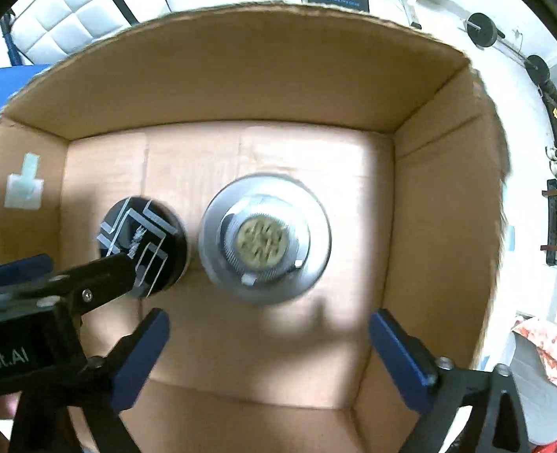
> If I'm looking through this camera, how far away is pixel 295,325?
14.8 cm.
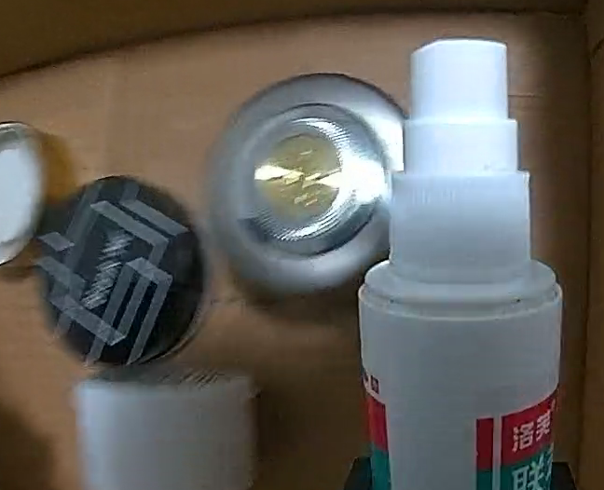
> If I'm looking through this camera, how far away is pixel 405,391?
8.2 cm.
